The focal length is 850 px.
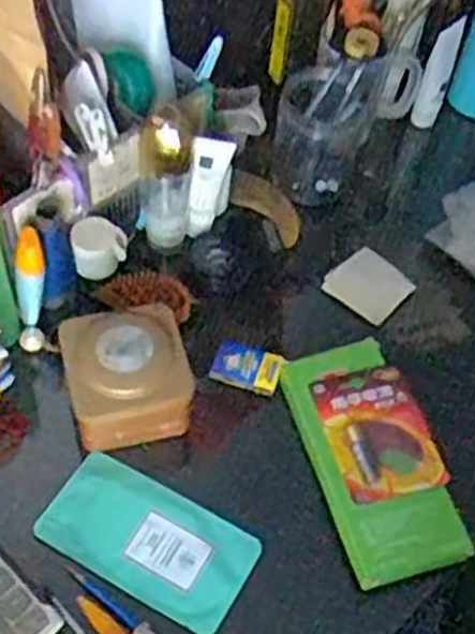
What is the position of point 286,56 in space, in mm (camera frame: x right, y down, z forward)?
(51, -271, 906)

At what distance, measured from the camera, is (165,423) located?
689mm

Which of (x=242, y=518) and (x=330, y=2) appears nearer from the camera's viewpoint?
(x=242, y=518)

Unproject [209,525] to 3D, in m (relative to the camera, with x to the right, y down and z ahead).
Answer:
(-0.022, 0.167, 0.677)

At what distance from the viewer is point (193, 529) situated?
2.212 feet

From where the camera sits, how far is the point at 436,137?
936 millimetres

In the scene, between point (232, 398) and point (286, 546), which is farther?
point (232, 398)

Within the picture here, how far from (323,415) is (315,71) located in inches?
14.64

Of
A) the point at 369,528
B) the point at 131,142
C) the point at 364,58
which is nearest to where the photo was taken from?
the point at 369,528

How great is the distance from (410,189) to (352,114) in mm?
97

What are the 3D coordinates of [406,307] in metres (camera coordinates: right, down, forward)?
(0.166, -0.009, 0.841)

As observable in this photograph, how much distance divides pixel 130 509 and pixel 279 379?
17.1cm

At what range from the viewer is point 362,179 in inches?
35.04

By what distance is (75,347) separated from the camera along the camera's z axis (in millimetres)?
678

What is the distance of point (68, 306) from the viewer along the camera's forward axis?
2.578 feet

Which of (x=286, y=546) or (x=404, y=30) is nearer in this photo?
(x=286, y=546)

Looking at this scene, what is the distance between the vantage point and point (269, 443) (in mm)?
726

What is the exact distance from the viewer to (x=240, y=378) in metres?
0.756

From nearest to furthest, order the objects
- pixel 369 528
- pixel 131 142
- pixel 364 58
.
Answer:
pixel 369 528
pixel 131 142
pixel 364 58

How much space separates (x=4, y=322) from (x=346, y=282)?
328 millimetres

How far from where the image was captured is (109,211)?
31.53 inches

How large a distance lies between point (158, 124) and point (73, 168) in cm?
8.3

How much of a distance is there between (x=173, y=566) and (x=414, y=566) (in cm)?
18.7
